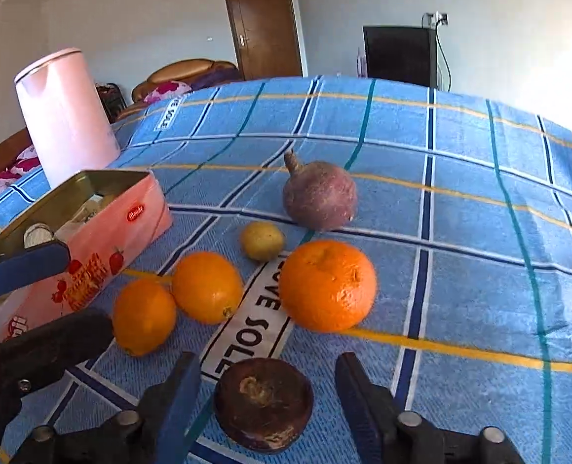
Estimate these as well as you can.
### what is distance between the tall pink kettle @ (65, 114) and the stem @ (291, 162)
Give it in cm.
My estimate is 37.9 centimetres.

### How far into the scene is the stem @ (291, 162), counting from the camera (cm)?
Somewhere near 18.5 centimetres.

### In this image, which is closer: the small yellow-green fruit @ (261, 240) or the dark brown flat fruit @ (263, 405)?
Should be the dark brown flat fruit.

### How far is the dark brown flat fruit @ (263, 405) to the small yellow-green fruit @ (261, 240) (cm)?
Roughly 10.1 centimetres.

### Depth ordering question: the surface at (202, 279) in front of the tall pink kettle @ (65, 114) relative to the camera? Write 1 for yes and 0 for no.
1

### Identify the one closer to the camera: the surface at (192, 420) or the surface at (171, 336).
That would be the surface at (192, 420).

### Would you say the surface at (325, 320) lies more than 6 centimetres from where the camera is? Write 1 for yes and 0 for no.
1

